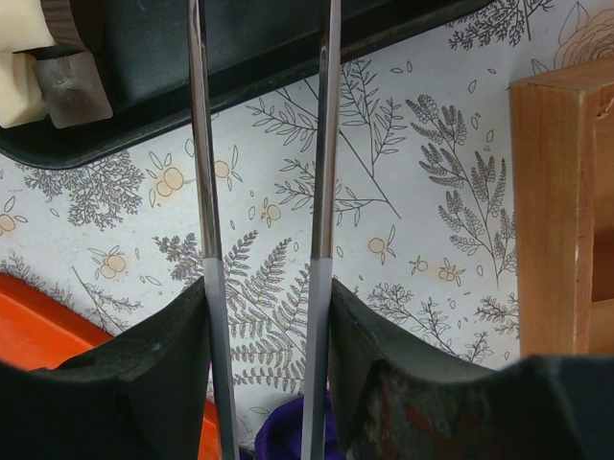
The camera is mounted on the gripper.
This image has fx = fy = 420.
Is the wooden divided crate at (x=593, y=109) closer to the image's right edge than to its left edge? Yes.
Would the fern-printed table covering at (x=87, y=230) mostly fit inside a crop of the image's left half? Yes.
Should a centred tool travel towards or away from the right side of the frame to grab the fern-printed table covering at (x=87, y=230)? Away from.
